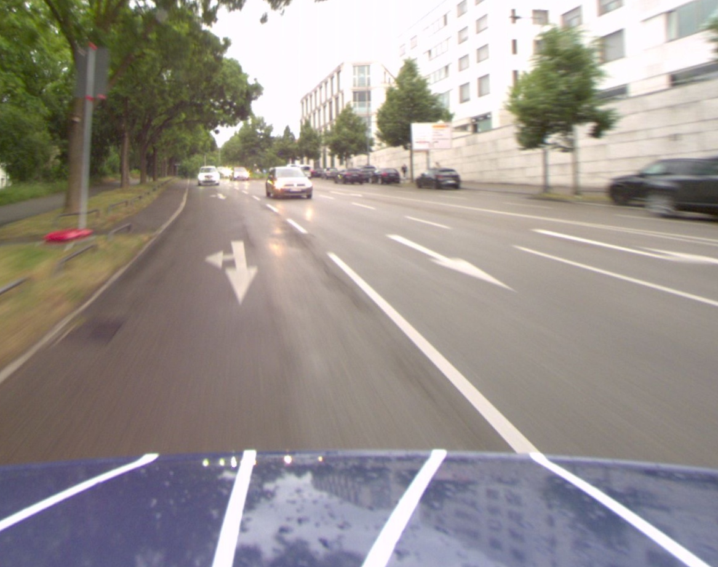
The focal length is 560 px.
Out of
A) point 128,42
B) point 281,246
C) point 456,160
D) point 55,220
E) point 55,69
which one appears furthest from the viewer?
point 456,160

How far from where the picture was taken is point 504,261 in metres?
10.1

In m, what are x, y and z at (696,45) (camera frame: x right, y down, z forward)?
(18.57, -13.65, 33.95)

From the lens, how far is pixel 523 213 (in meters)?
20.3

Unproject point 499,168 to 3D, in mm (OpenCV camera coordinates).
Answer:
(10205, -9042, 45055)

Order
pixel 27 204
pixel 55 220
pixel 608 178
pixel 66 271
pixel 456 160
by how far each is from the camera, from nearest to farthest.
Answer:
pixel 66 271
pixel 55 220
pixel 27 204
pixel 608 178
pixel 456 160

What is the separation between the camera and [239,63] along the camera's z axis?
85.0ft

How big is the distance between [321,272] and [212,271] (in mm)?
1724

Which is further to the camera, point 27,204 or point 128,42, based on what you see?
point 27,204

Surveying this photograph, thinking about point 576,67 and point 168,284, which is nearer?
point 168,284

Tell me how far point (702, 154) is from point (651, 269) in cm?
2292

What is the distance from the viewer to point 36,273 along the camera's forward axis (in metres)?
7.07

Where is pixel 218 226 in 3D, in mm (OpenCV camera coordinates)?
(-3864, -1484, 14672)

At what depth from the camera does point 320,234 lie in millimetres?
13403

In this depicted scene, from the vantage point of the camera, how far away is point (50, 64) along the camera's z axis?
28942 millimetres

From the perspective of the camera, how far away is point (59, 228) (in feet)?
38.9

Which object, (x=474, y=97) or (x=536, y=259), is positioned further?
(x=474, y=97)

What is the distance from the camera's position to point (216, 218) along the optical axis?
1676 centimetres

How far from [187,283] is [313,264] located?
2.46 m

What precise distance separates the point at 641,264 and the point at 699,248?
9.42 ft

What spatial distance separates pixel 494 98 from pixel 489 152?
10.5 metres

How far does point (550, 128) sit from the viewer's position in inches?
1071

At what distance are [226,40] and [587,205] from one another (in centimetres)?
1636
